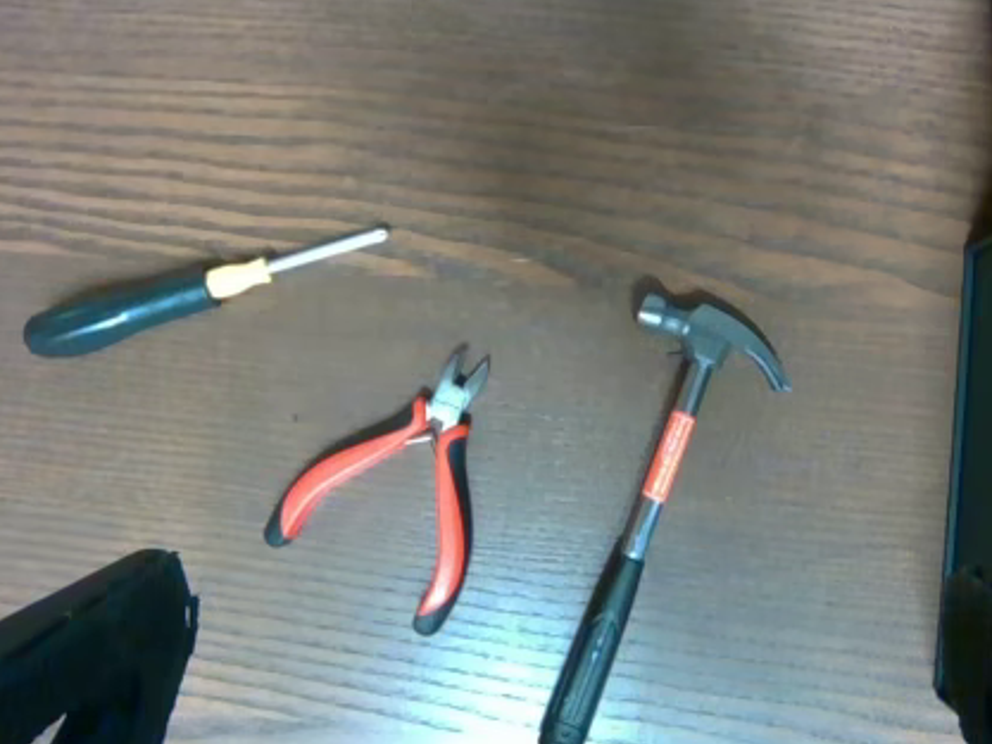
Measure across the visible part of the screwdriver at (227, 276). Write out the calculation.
Real size: about 14.6 cm
Edge pixels: (28, 343), (380, 226)
Size in the image = sqrt((380 - 28)^2 + (343 - 226)^2) = 371 px
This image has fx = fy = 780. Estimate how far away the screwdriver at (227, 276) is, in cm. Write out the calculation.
Distance from the camera = focal length * real size / size in the image = 780 * 14.6 / 371 = 30.7 cm
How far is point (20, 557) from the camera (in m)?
0.31
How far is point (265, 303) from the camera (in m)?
0.32
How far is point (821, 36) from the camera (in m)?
0.33
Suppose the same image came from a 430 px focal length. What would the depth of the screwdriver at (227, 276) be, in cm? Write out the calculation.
Distance from the camera = focal length * real size / size in the image = 430 * 14.6 / 371 = 16.9 cm
